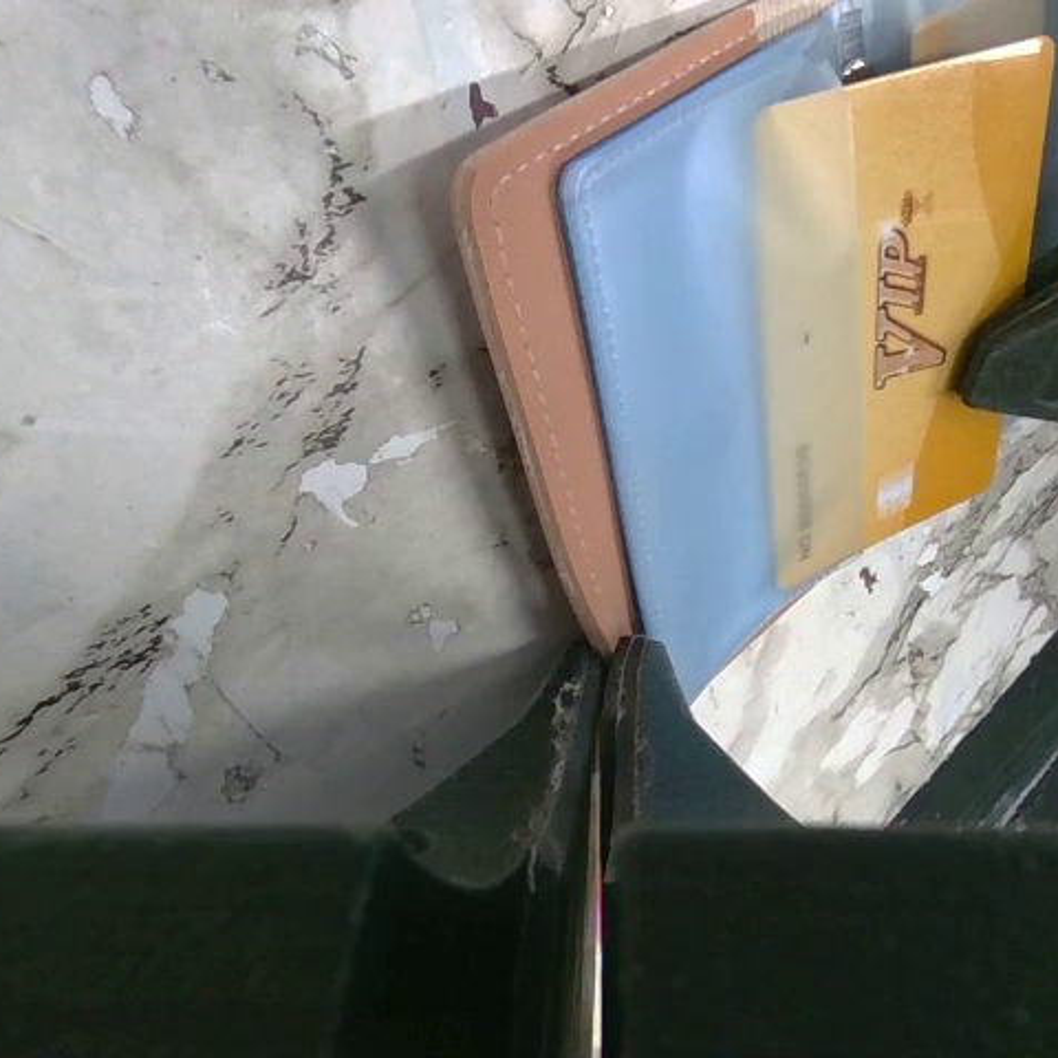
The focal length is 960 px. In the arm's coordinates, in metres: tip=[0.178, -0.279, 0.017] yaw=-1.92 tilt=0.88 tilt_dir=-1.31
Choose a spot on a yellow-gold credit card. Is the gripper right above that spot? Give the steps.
Yellow-gold credit card: pixel (898, 159)
Going straight down, the gripper lands at: (593, 648)
Offset right in the picture ≈ 0.045 m
Offset up in the picture ≈ 0.072 m
Picture right, in the arm's axes = (cos(yaw), sin(yaw)) = (cos(-1.92), sin(-1.92)) = (-0.342, -0.940)
Picture up, in the arm's axes = (-sin(yaw), cos(yaw)) = (0.940, -0.342)
Move = offset right × picture right + offset up × picture up = 0.045 × (-0.342, -0.940) + 0.072 × (0.940, -0.342) = (0.052, -0.067) m
Target = tip + move = (0.178, -0.279) + (0.052, -0.067) = (0.230, -0.346) m
Distance to move = √(0.052² + (-0.067)²) = 0.085 m
Lined up (within 0.02 m)? 0.085 ≥ 0.02, so no
